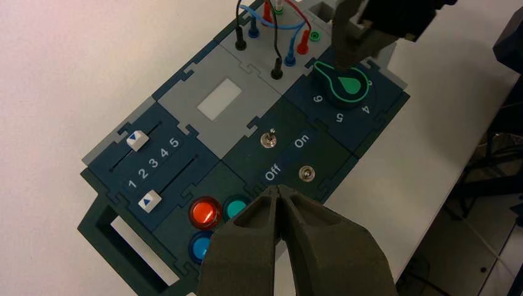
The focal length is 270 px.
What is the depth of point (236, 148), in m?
0.281
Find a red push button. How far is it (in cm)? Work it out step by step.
Pixel: (205, 211)
Edges: (189, 213), (222, 213)
Size in the image = 222 − 189 = 33 px
Physical size ≈ 3.2 cm
Distance = focal length × physical size / size in the image = 270 × 3.2 / 33 = 26.2 cm
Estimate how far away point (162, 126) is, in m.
0.285
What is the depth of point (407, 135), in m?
0.376
